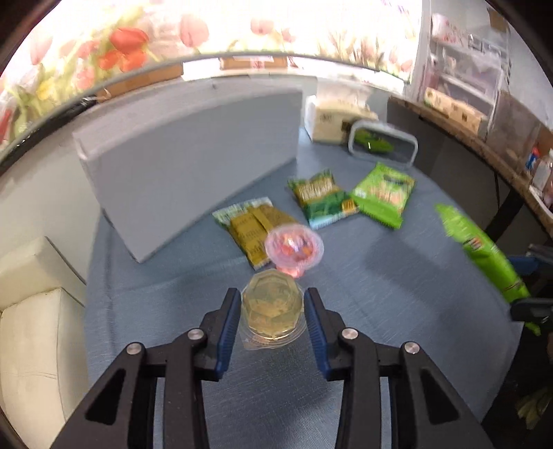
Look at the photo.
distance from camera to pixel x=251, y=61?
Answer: I'd say 495 millimeters.
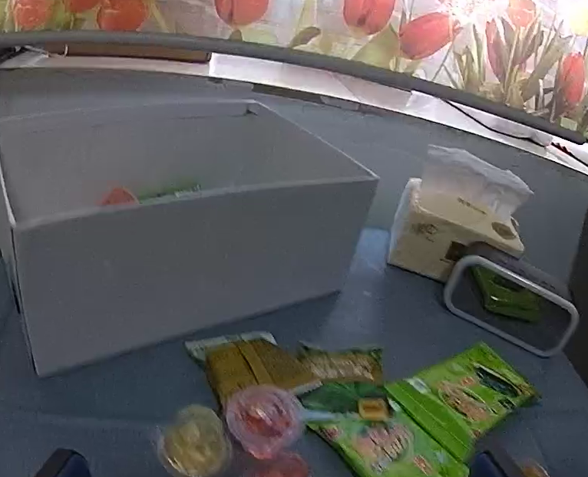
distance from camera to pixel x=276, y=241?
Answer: I'd say 358 millimeters.
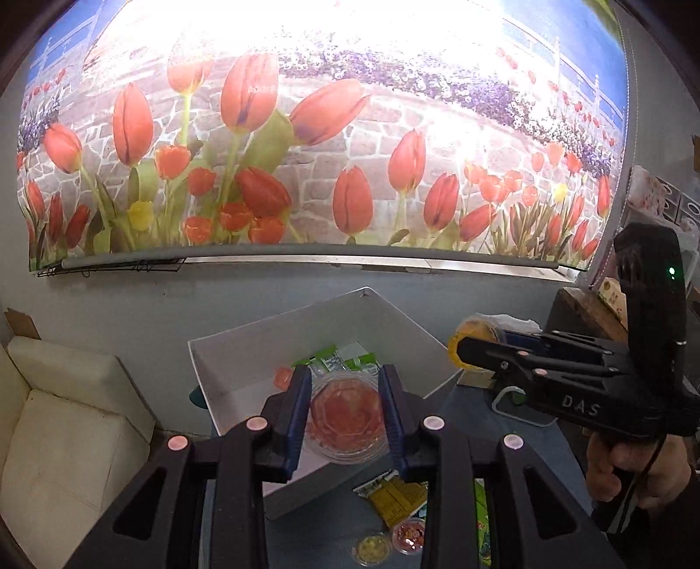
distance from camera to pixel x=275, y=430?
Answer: I'd say 76 millimeters.
